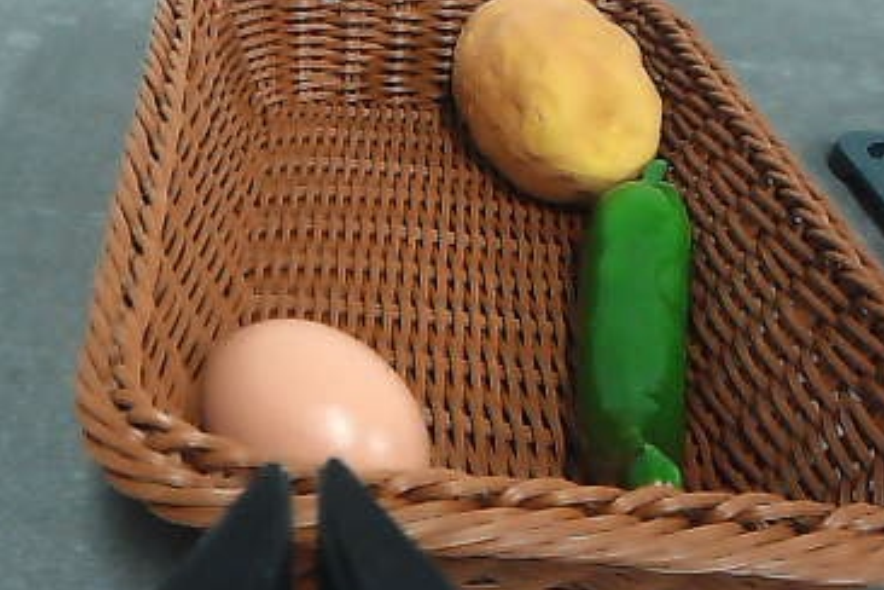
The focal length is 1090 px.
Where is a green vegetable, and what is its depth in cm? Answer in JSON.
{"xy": [634, 296], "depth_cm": 30.2}
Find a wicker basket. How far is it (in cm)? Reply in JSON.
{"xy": [300, 175], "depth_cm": 38.6}
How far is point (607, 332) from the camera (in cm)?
29.4
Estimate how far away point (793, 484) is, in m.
0.264
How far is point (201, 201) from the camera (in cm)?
30.9
